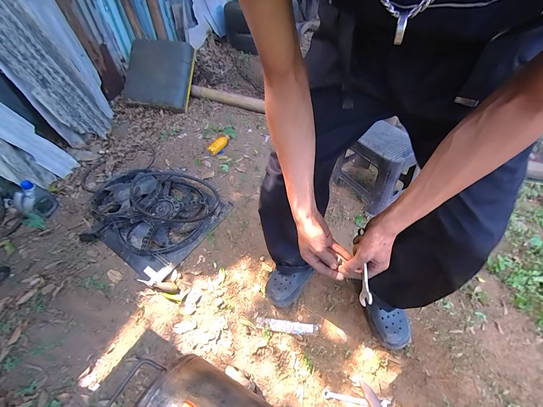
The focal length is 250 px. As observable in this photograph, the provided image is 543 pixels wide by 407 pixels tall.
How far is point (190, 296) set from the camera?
924 millimetres

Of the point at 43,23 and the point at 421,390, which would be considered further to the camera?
the point at 43,23

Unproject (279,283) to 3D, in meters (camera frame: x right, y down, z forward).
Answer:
(0.028, 0.279, 0.861)

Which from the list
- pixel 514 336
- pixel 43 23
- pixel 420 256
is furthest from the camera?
pixel 43 23

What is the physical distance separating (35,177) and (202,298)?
1.147m

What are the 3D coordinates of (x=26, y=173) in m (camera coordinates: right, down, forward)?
(-1.224, -0.149, 1.239)

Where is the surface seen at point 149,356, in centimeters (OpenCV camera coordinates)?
(-38.8, 48.7, 79.1)

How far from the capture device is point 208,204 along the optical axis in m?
1.168

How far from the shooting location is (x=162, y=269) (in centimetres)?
98.2

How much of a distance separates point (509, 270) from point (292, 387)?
35.11 inches

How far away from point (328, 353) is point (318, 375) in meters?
0.069

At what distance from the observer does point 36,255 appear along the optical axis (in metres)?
1.049

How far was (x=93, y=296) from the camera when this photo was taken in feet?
3.020

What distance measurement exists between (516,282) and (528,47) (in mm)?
841

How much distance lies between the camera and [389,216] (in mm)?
427

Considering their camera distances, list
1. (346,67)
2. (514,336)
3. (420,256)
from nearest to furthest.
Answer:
(346,67), (420,256), (514,336)

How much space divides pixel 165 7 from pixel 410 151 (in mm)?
2140

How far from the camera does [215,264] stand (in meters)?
1.007

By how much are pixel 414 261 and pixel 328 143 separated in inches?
13.10

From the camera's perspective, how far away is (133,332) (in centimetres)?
84.5

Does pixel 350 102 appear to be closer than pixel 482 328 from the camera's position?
Yes

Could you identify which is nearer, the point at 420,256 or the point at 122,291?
the point at 420,256

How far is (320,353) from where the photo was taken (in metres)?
0.777
